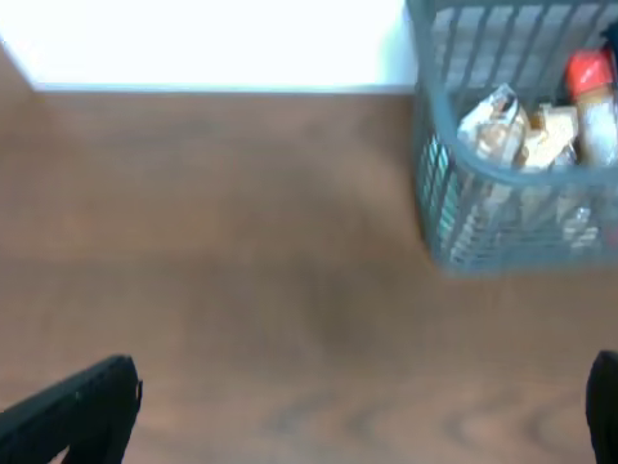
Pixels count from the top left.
**Question:** I want to know how far the white wall near (x=206, y=38) is from the camera.
**Answer:** 27.6 inches

**Question:** Quick check: how far is the white wall near (x=206, y=38) from the surface at (x=586, y=333)?
**Answer:** 28.5 inches

**Question:** quick q: the container near (x=540, y=239) farther from cam than the surface at (x=4, y=74)?
**Answer:** Nope

**Question:** Give the depth of the surface at (x=426, y=262) relative to the camera.
**Answer:** 23.1 inches

